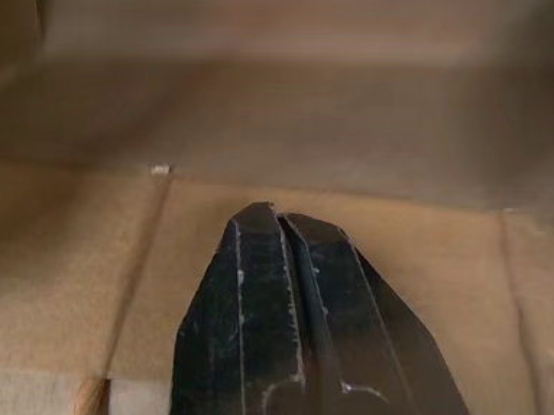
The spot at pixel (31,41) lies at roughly 6 inches from the camera.
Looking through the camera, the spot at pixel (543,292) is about 4 inches away.
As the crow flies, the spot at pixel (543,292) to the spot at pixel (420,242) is 1 inch.
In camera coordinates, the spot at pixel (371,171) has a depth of 5 inches.
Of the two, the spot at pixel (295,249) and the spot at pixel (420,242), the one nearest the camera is the spot at pixel (295,249).
